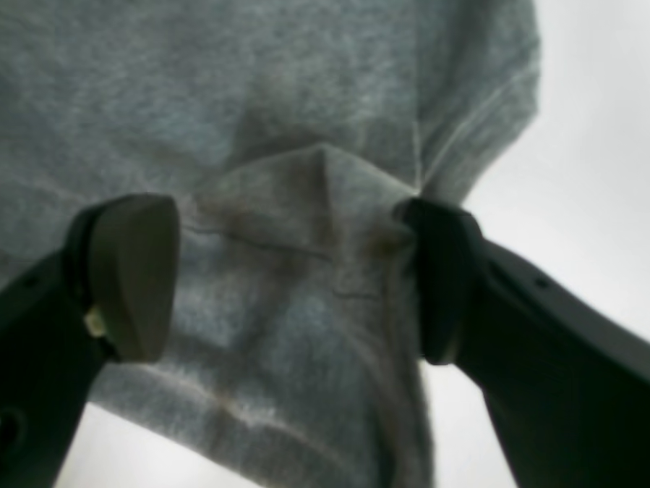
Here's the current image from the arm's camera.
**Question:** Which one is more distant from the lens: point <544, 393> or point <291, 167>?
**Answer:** point <291, 167>

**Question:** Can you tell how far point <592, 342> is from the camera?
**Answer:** 5.9 centimetres

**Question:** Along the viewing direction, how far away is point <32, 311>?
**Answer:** 6.1 centimetres

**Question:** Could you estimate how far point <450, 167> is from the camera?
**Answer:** 11.1 centimetres

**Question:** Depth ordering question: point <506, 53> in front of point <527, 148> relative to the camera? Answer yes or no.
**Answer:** yes

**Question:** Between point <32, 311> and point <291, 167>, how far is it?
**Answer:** 7.4 centimetres

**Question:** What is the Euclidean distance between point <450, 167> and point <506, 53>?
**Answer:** 3.0 centimetres

